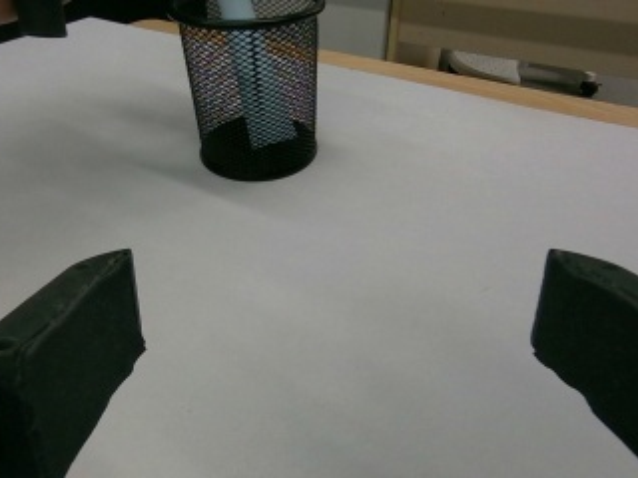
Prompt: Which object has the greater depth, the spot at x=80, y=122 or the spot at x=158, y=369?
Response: The spot at x=80, y=122

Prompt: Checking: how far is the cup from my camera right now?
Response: 9.6 in

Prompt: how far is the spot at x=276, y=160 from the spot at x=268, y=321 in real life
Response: 4.7 in

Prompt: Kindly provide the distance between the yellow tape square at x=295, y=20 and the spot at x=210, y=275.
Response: No yellow tape square visible

